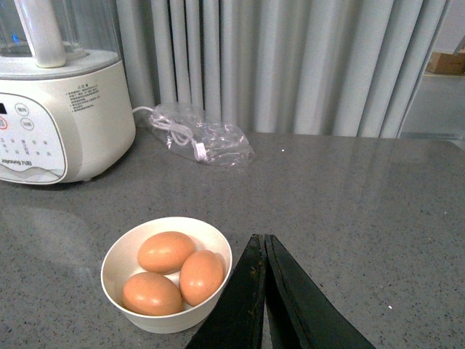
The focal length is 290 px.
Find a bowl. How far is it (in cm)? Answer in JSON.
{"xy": [120, 265], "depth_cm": 27.9}
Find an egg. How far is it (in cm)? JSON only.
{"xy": [202, 272], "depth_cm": 25.9}
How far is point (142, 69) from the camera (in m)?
0.611
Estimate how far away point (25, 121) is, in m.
0.361
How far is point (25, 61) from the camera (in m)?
0.385
